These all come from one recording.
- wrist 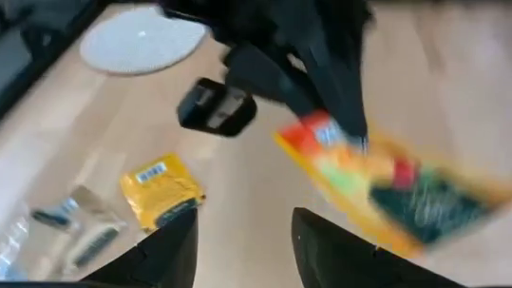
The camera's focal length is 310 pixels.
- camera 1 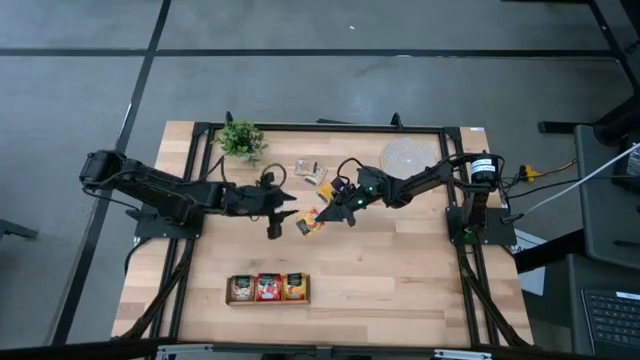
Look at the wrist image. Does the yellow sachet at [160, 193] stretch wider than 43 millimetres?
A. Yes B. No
A. Yes
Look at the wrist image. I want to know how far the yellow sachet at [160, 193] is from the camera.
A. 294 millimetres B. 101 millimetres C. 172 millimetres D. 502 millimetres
A. 294 millimetres
